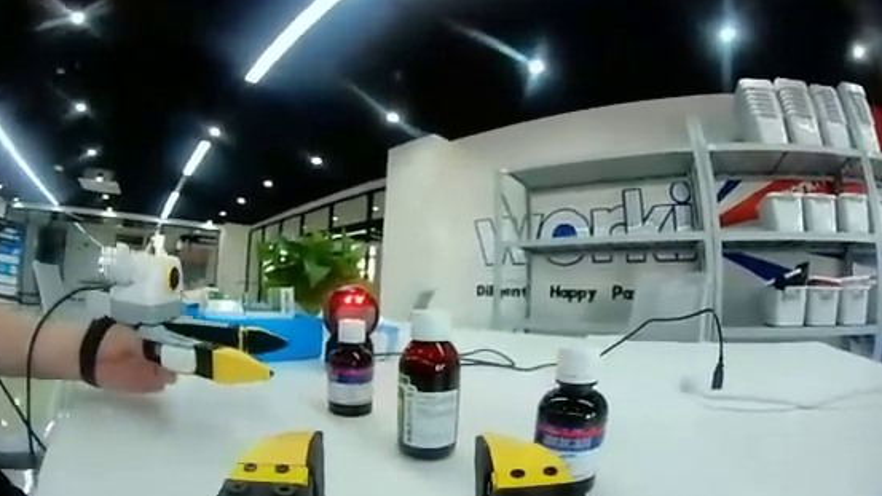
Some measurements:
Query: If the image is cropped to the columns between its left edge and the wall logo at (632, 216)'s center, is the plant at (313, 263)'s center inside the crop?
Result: Yes.
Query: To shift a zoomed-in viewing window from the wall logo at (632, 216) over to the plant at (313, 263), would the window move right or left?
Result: Left.
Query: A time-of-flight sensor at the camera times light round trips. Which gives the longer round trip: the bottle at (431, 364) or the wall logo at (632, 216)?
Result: The wall logo.
